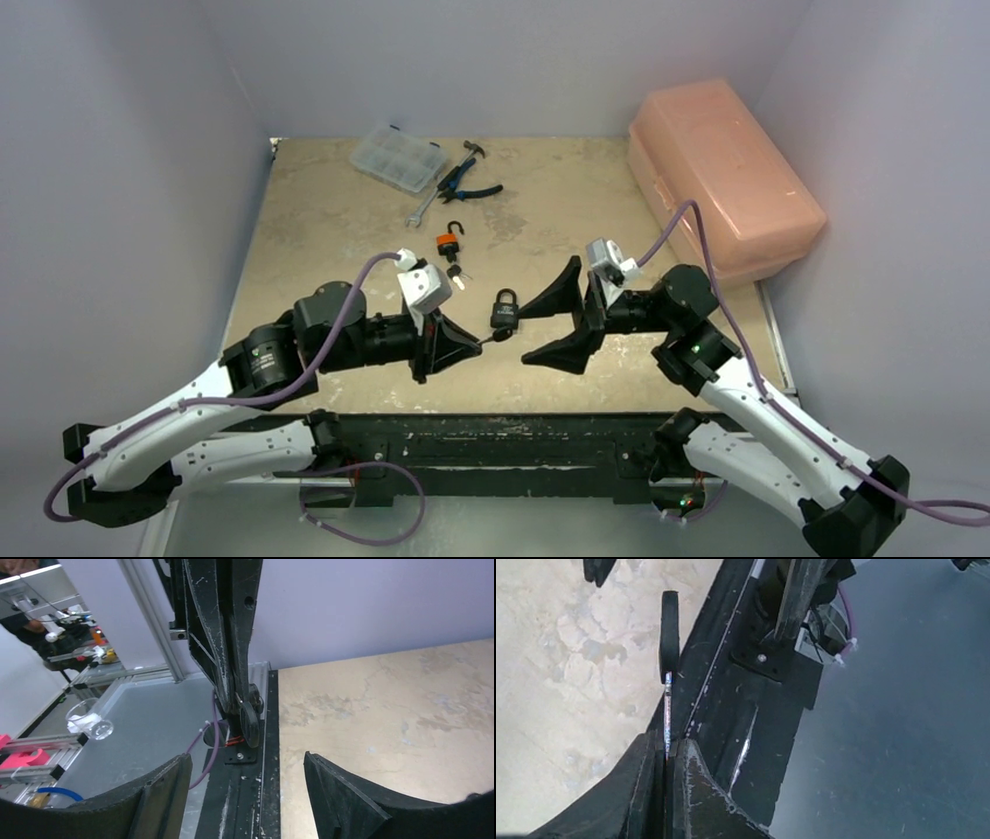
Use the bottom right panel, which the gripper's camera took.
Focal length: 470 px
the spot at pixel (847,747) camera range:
0.55 m
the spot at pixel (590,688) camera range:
0.46 m
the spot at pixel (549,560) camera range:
0.49 m
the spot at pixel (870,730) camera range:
0.57 m
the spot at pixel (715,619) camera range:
0.55 m
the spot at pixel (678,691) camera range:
0.50 m
